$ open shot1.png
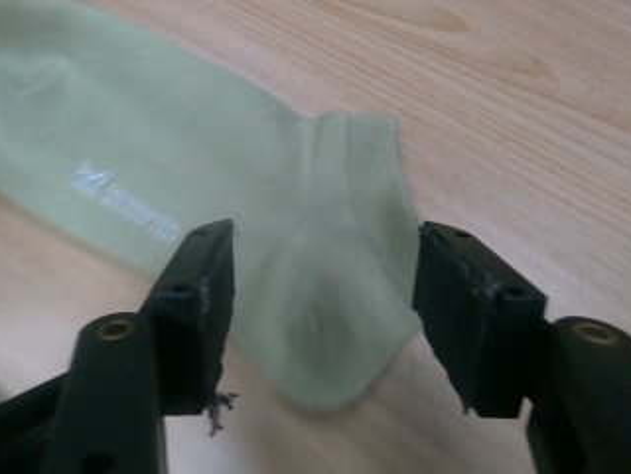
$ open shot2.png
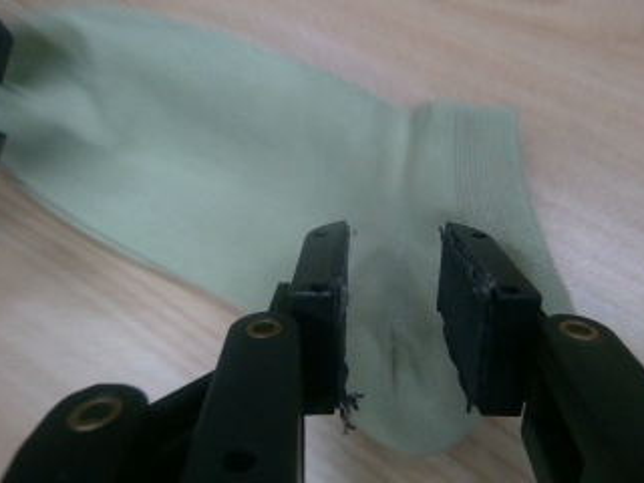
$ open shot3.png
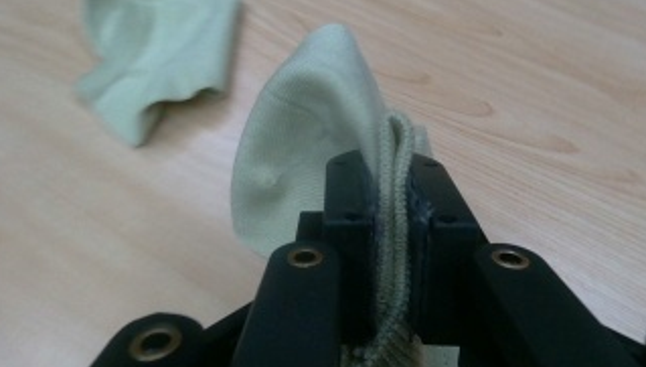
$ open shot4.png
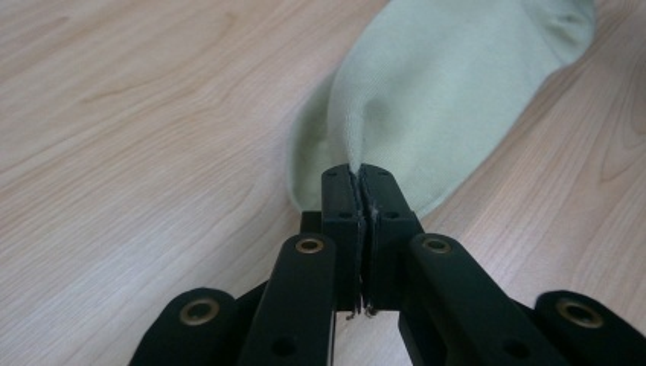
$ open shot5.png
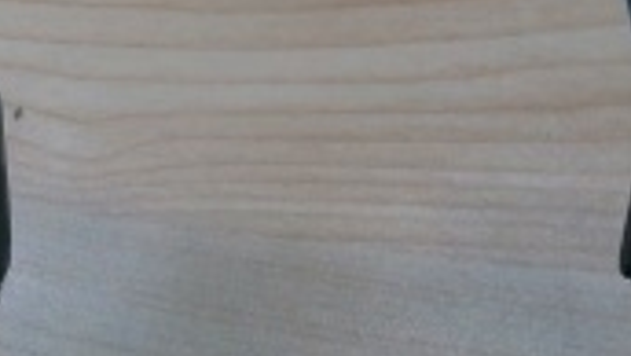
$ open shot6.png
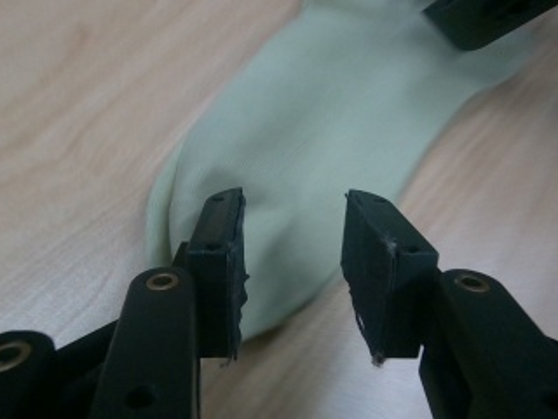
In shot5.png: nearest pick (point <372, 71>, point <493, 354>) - Point <493, 354>
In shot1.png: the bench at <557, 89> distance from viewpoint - 17 centimetres
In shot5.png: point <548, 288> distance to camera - 13 centimetres
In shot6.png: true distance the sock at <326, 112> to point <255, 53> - 4 centimetres
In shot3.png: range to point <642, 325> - 20 centimetres
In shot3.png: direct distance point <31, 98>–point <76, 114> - 3 centimetres
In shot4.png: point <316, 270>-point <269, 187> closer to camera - Point <316, 270>
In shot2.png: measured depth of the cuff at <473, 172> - 12 centimetres
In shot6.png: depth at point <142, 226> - 13 centimetres
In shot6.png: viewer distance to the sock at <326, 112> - 15 centimetres
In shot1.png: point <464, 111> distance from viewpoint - 16 centimetres
